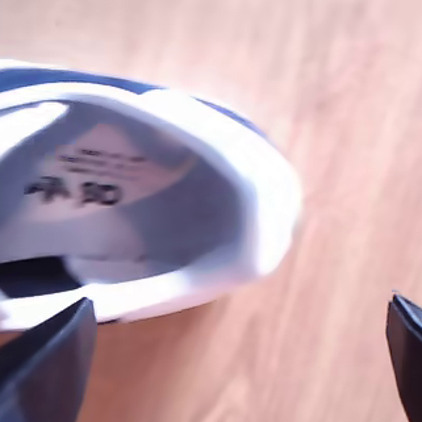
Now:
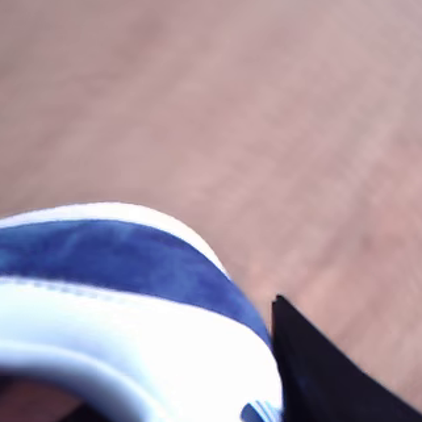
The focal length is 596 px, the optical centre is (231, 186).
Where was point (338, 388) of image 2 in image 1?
on the gripper
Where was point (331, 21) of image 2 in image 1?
out of view
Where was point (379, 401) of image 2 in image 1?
on the gripper
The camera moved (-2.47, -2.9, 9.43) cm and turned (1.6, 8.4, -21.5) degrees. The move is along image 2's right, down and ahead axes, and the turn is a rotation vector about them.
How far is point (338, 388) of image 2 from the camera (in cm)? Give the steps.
Same point in image 1: it moves with the camera, so can't triangulate
Depth ≈ 9.0 cm
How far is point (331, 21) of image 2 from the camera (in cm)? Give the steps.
Same point in image 1: out of view, so can't triangulate
Depth ≈ 17.5 cm
